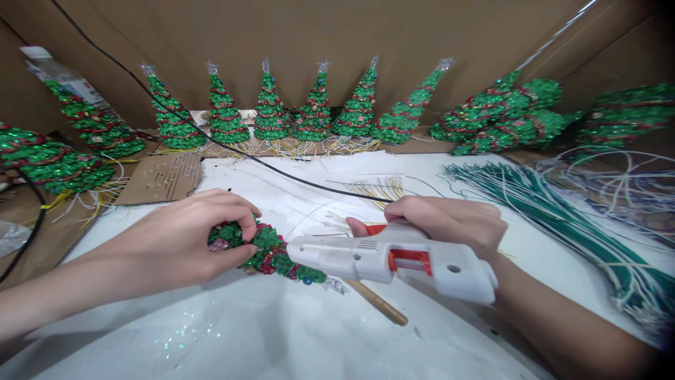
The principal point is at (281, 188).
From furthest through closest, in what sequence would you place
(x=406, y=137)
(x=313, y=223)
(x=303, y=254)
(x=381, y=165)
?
(x=406, y=137)
(x=381, y=165)
(x=313, y=223)
(x=303, y=254)

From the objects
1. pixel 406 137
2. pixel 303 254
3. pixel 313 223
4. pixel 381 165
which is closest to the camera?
pixel 303 254

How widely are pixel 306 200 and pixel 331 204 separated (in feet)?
0.14

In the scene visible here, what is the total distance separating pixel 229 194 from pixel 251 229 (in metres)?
0.05

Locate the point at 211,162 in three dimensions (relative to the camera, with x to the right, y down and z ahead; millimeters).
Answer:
(-155, -78, 371)

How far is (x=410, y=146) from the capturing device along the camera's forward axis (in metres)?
0.41

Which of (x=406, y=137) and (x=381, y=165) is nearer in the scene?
(x=381, y=165)

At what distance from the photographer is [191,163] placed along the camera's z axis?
0.35 m

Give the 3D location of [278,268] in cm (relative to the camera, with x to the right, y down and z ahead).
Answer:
(-0.2, 10.9, 17.4)

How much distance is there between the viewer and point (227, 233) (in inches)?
6.40

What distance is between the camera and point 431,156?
0.38 metres

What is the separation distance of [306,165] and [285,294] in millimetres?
290

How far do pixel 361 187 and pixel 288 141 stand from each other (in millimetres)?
238

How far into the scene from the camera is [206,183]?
323mm

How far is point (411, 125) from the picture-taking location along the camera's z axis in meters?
0.38

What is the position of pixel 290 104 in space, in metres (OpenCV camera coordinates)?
(0.024, -0.294, 0.437)

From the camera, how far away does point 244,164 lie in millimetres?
365

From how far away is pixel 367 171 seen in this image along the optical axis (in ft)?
1.12

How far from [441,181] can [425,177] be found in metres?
0.03

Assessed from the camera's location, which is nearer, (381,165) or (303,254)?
(303,254)

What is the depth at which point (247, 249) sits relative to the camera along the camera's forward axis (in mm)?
146

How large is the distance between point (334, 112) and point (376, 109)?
109 mm

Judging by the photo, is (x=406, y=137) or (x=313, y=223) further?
(x=406, y=137)
